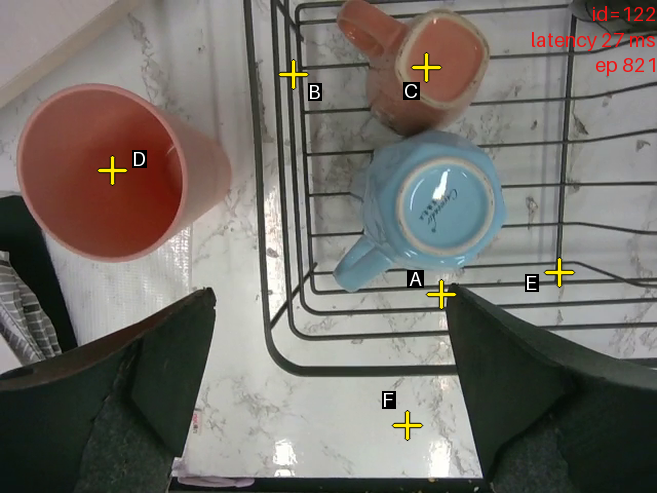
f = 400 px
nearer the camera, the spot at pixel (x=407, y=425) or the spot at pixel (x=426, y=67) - the spot at pixel (x=426, y=67)
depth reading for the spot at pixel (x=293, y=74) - 30.8 centimetres
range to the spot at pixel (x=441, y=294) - 33.8 centimetres
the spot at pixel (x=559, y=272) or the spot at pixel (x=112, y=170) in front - the spot at pixel (x=112, y=170)
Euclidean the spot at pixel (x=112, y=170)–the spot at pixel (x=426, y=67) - 20.5 centimetres
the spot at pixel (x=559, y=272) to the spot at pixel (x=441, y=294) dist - 9.7 centimetres
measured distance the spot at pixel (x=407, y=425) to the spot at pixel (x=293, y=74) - 31.5 centimetres
